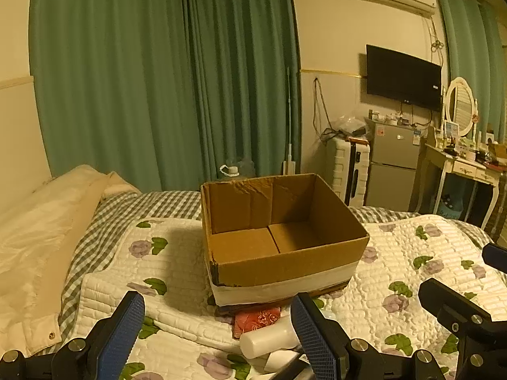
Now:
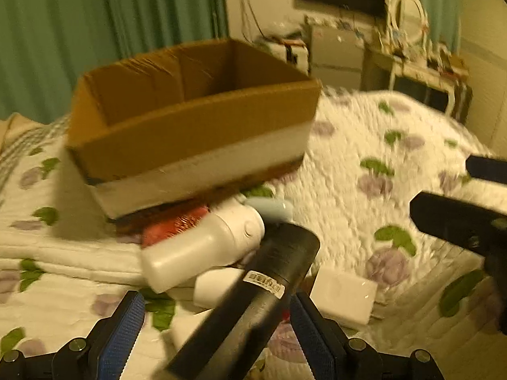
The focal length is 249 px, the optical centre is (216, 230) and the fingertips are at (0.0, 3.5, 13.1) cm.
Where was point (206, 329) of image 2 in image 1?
out of view
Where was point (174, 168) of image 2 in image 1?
[270, 286]
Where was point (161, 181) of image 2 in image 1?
[260, 292]
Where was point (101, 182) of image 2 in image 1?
[223, 285]
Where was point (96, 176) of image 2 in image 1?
[223, 282]
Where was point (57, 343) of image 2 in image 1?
[173, 379]
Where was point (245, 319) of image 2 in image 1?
[297, 379]
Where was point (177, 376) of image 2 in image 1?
out of view
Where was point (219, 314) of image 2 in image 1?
[281, 375]
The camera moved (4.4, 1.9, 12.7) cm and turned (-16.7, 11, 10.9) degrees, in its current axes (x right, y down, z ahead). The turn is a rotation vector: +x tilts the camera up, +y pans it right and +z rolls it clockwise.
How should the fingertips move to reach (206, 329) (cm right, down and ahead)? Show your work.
Same point in image 1: out of view, so can't triangulate
Depth ≈ 14.2 cm
Right of the camera ≈ -0.6 cm
Down from the camera ≈ 6.0 cm
From the fingertips = (right, down, depth) - fingertips = (-0.6, 6.0, 14.2) - (0.0, 3.5, 13.1) = (-0.6, 2.5, 1.1) cm
Is that point where the fingertips would close? no
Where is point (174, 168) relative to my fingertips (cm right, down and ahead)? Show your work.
Same point in image 1: (270, 286)
Lens distortion: too large to triangulate
Depth ≈ 18.7 cm
Right of the camera ≈ -3.2 cm
Down from the camera ≈ -4.8 cm
From the fingertips = (right, down, depth) - fingertips = (-3.2, -4.8, 18.7) - (0.0, 3.5, 13.1) = (-3.2, -8.3, 5.6) cm
Is that point where the fingertips would close? no
